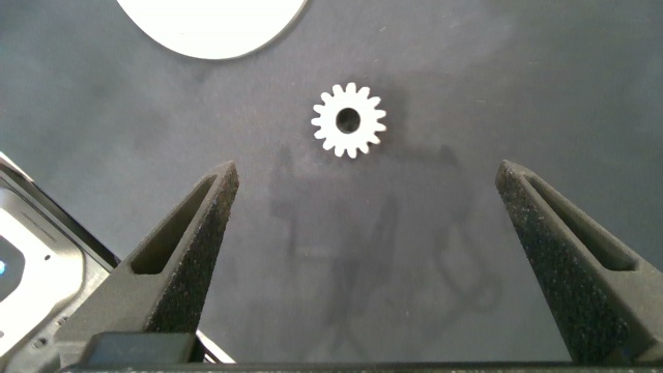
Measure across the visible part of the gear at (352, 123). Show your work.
True size ≈ 3.8 cm
Edge pixels: (327, 92), (368, 144)
Size in pixels = √((368 - 327)² + (144 - 92)²) = 66 px
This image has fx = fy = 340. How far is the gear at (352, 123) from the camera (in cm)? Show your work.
Depth = focal length · true size / size in pixels = 340 · 3.8 / 66 = 19.6 cm
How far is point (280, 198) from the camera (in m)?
0.236
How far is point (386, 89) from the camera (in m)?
0.210
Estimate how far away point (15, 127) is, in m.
0.245
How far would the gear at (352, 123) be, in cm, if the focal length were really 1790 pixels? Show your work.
Depth = focal length · true size / size in pixels = 1790 · 3.8 / 66 = 103.1 cm
